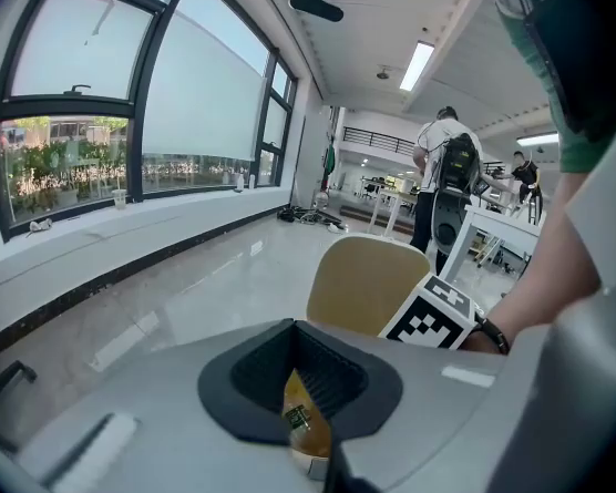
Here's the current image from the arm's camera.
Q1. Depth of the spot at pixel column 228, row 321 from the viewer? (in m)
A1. 0.722 m

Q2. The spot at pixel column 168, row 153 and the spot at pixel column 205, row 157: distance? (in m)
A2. 0.439 m

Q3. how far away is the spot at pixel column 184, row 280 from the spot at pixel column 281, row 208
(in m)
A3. 2.325 m

